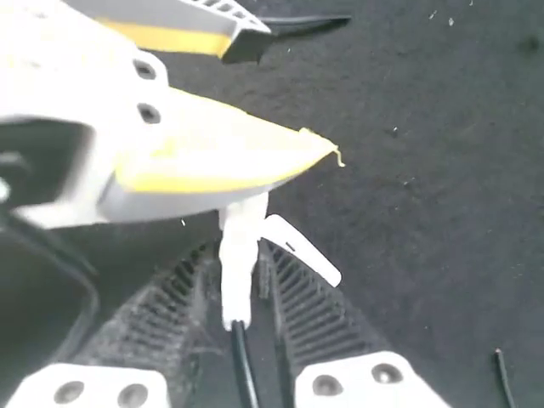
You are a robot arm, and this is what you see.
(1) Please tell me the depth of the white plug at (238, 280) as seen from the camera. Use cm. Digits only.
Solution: 11.6
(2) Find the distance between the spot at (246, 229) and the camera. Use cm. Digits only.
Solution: 12.0
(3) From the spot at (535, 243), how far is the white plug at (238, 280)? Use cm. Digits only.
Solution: 20.6
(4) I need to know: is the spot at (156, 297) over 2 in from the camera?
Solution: yes
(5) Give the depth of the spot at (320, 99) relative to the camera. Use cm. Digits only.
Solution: 22.6
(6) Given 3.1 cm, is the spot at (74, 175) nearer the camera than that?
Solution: no
